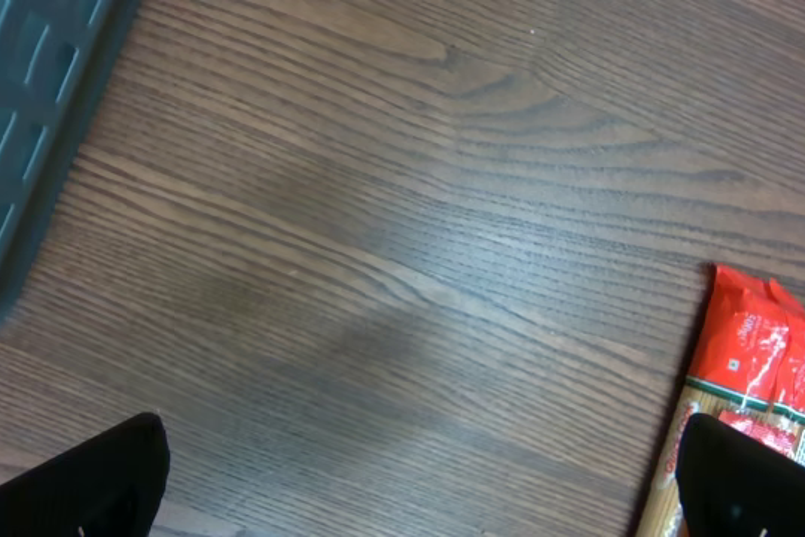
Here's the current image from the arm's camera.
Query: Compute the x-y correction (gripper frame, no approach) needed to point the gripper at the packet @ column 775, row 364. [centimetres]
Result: The gripper should go 18.8 centimetres right and 8.1 centimetres down.
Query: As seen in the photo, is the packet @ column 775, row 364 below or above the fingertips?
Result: The packet @ column 775, row 364 appears above the fingertips in the photo.
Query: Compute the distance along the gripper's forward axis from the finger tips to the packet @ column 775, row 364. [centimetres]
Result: That'd be 13.1 centimetres.
